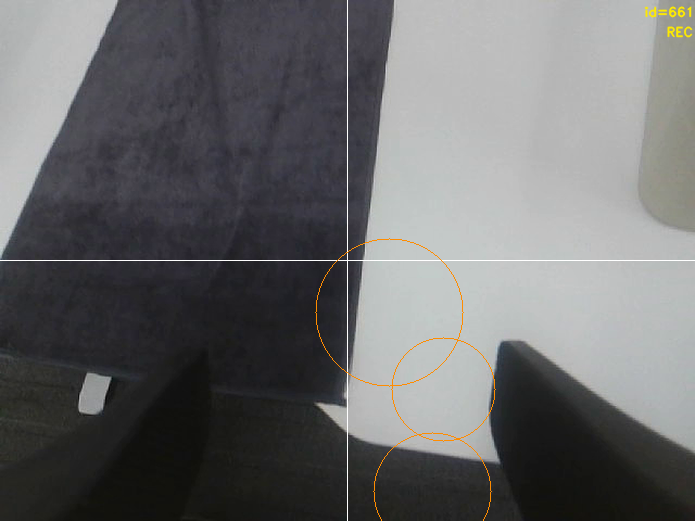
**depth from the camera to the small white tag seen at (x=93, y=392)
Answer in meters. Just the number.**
0.403

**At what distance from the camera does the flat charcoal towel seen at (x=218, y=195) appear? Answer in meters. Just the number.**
0.455

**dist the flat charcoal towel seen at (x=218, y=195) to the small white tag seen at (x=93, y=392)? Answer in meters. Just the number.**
0.176

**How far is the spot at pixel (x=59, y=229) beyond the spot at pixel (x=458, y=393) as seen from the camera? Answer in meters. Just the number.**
0.082

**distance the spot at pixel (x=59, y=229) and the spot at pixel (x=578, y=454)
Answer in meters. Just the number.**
0.469

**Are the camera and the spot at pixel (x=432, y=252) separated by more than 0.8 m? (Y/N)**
N

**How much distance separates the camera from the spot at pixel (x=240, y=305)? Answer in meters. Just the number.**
0.417

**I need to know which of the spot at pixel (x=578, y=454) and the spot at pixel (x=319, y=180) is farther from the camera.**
spot at pixel (x=319, y=180)

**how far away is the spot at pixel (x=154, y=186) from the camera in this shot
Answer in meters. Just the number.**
0.464

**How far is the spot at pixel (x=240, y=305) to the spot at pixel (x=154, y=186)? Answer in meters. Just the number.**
0.135

